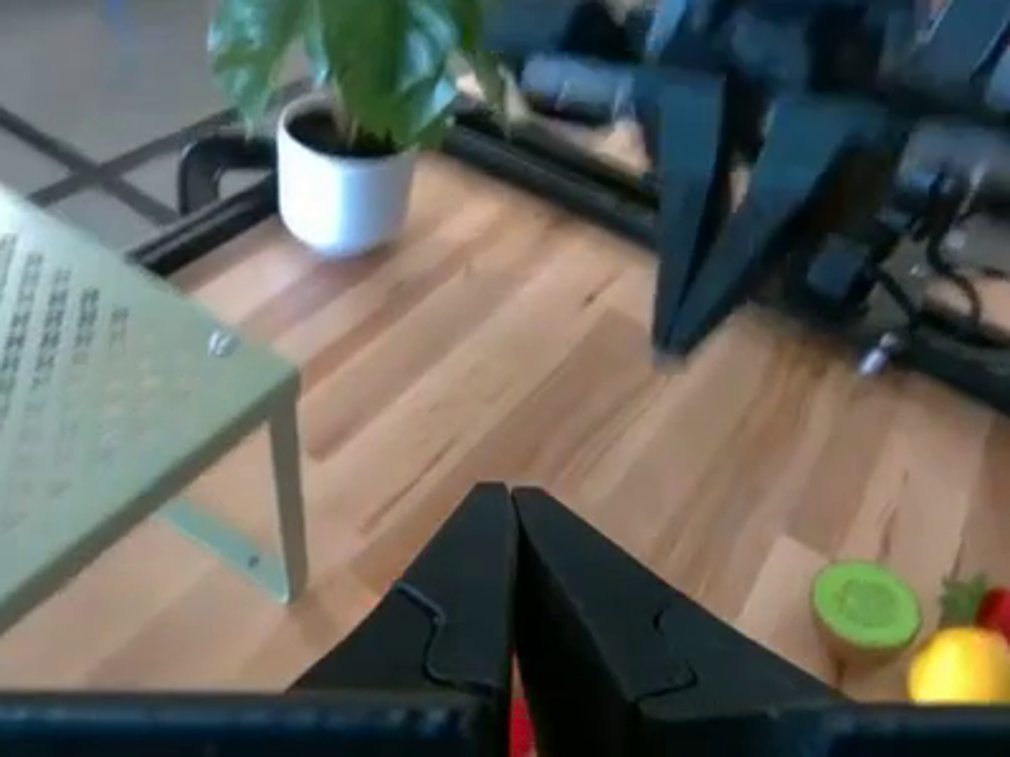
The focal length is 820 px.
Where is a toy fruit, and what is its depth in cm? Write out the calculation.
Pixel: (864, 601)
Edge pixels: (816, 615), (919, 606)
Size in the image = sqrt((919 - 816)^2 + (615 - 606)^2) = 103 px
Actual size: about 4.9 cm
Depth = focal length * actual size / size in the image = 820 * 4.9 / 103 = 39.0 cm
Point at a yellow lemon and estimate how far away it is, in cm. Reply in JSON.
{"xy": [965, 664], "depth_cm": 36.8}
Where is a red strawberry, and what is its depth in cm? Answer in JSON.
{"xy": [1006, 613], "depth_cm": 39.2}
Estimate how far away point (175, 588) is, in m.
0.387
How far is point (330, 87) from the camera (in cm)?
44.0
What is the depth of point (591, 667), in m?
0.067
